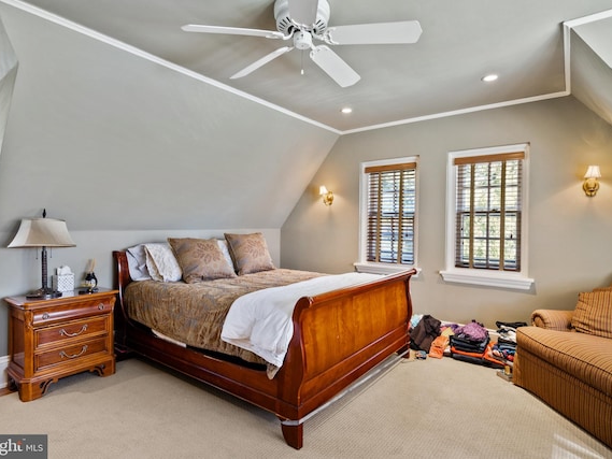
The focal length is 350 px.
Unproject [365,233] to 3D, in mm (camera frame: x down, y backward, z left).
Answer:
(59, -4874, -827)

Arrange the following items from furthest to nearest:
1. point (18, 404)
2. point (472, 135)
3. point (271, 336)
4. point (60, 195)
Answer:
point (472, 135) → point (60, 195) → point (18, 404) → point (271, 336)

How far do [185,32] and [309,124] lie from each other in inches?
86.1

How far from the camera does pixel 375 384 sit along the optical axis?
9.68ft

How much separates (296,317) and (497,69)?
2.64 m

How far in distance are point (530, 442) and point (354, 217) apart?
3.24 meters

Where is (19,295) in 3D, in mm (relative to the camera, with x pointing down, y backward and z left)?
(554, -3058, 2414)

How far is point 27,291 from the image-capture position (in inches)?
123

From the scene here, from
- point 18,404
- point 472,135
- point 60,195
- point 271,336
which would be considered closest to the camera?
point 271,336

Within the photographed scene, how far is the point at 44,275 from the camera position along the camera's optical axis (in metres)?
2.96

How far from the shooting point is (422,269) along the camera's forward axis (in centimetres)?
433

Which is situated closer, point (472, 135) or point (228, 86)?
point (228, 86)

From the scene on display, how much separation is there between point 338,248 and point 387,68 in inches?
107

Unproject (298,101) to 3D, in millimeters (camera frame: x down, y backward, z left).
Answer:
(-1357, -3735, 76)

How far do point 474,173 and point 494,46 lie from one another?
5.73 feet

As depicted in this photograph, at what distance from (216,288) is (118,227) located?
4.85 ft

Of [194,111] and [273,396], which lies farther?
[194,111]

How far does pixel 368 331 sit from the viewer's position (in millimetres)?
2922

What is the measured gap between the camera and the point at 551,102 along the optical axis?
347 cm

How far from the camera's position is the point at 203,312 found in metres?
2.74

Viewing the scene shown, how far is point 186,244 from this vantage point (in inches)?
149

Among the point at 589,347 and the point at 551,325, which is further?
the point at 551,325

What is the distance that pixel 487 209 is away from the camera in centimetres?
393
